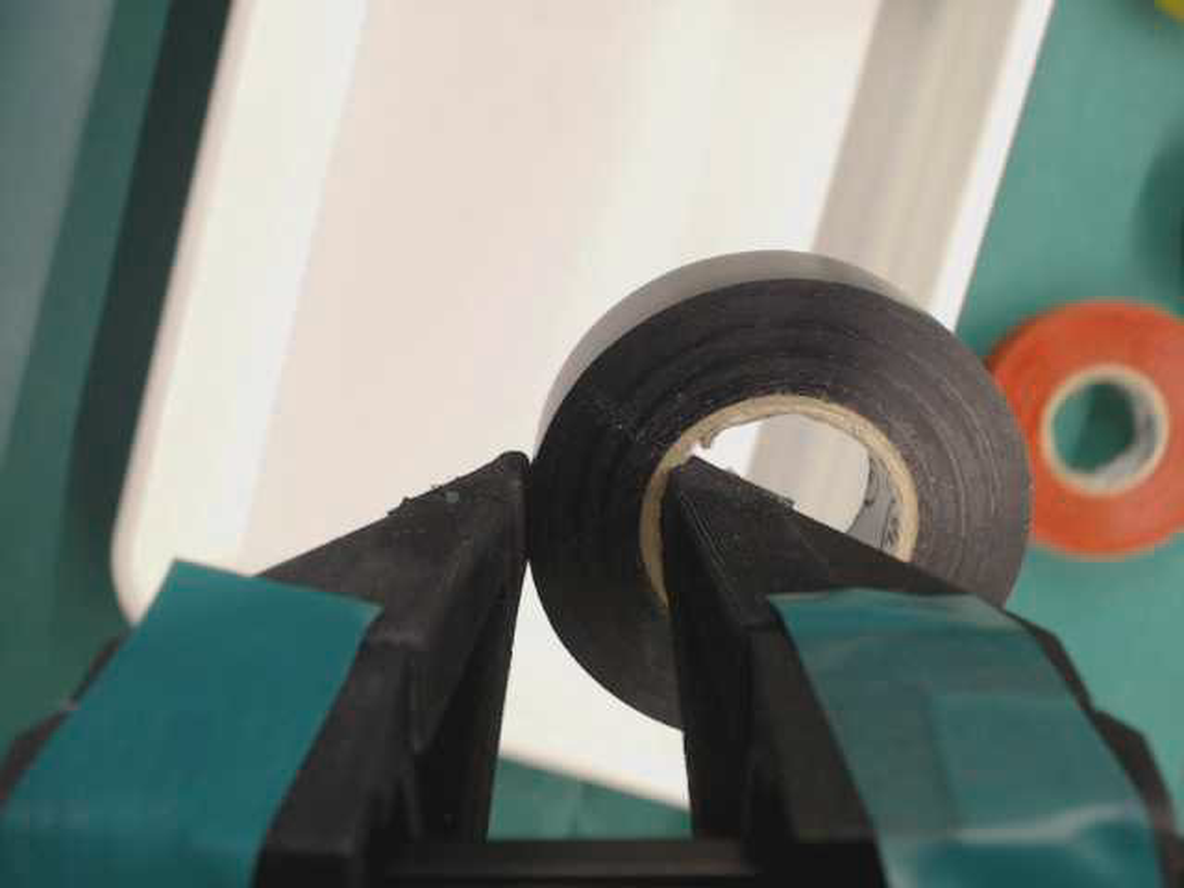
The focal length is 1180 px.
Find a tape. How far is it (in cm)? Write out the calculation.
Position in the image: (1112, 509)
Edge pixels: (1085, 304), (1085, 555)
Span in the image = 555 - 304 = 251 px
Real span ≈ 7.6 cm
Distance = focal length * real span / span in the image = 1180 * 7.6 / 251 = 35.7 cm
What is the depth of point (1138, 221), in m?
0.36
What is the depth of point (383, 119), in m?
0.37
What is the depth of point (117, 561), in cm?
34.2
